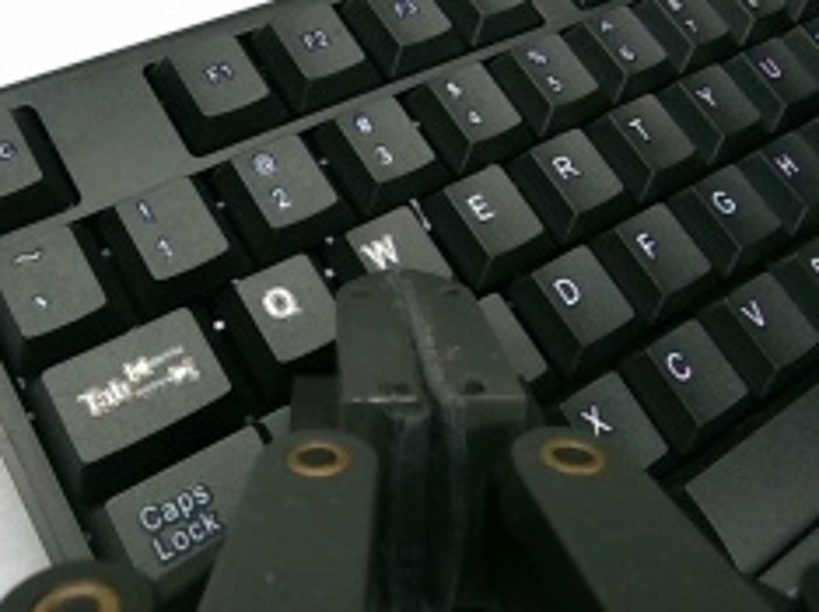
Should the camera swing right or left to carry the key at pixel (131, 403) away from the centre of the view? Answer in JSON.
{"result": "right"}

If I pad the canvas so the key at pixel (131, 403) ends up centred, which side needs the extra padding, right or left? Answer in JSON.
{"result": "left"}

